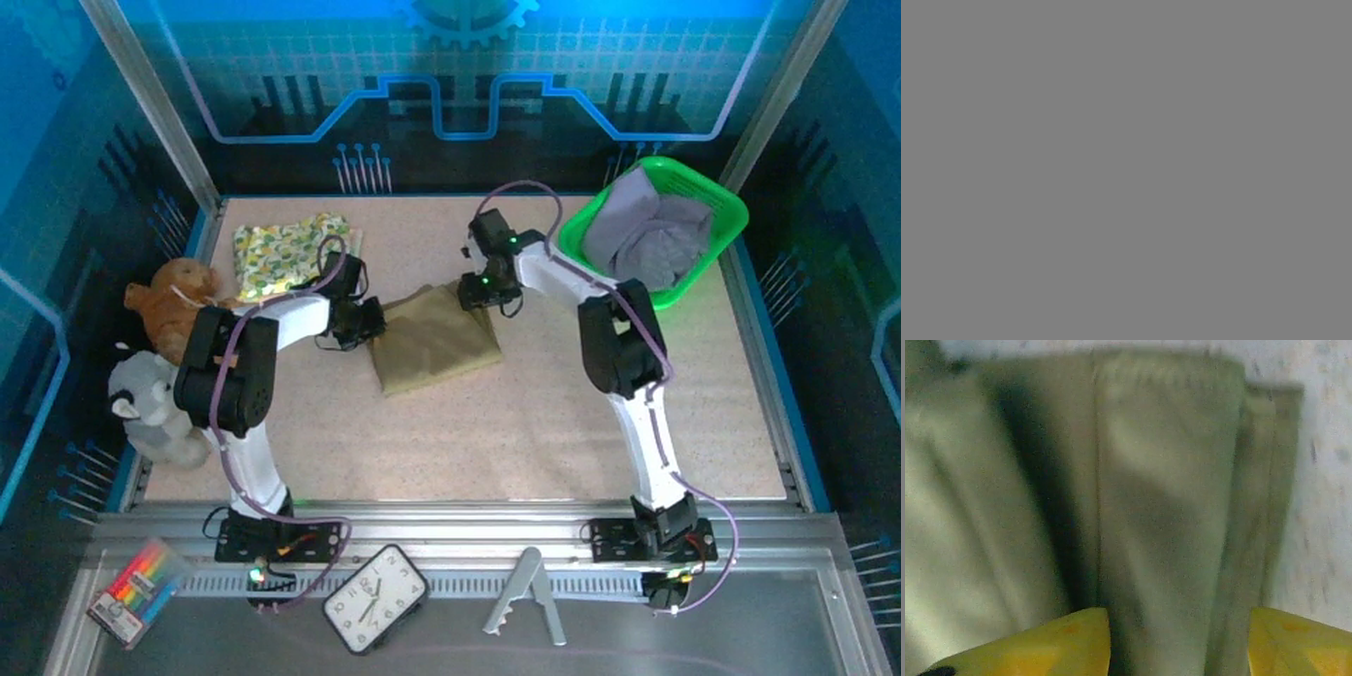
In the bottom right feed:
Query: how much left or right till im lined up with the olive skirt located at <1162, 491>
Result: left: 4 millimeters
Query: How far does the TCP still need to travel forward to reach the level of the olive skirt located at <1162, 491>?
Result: approx. 16 millimeters
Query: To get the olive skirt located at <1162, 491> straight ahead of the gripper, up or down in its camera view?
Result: up
